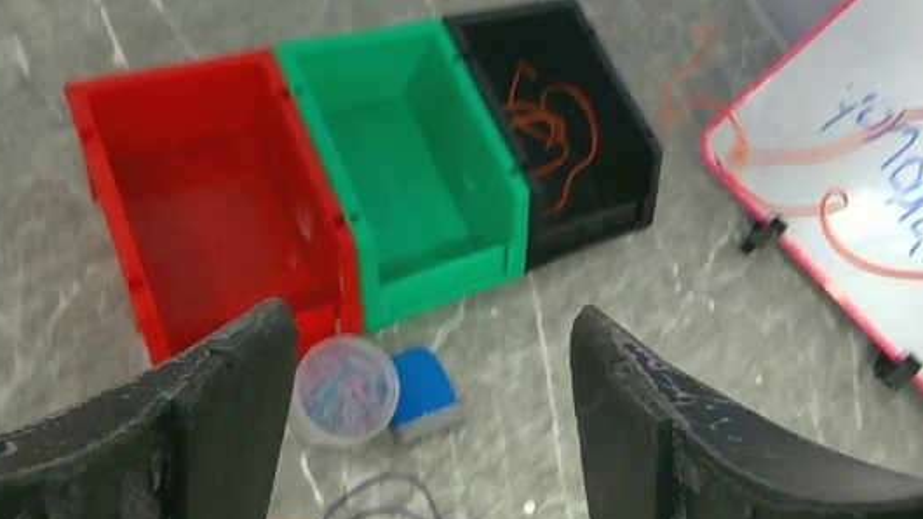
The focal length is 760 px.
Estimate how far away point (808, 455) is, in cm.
7.6
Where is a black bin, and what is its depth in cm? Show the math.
Position in the image: (537, 33)
Edges: (525, 5), (604, 240)
Size in the image = sqrt((604 - 525)^2 + (240 - 5)^2) = 248 px
Real size: about 18.1 cm
Distance from the camera = focal length * real size / size in the image = 760 * 18.1 / 248 = 55.5 cm
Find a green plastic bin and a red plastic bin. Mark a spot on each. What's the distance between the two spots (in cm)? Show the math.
Green plastic bin: at (410, 143), depth: about 56.0 cm
Red plastic bin: at (230, 230), depth: about 48.8 cm
Gap across the image: about 12.9 cm
Depth gap = 56.0 - 48.8 = 7.2 cm
Total distance = sqrt(gap across the image^2 + depth gap^2) = sqrt(12.9^2 + 7.2^2) = 14.8 cm
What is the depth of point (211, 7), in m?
0.55
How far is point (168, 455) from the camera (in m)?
0.09
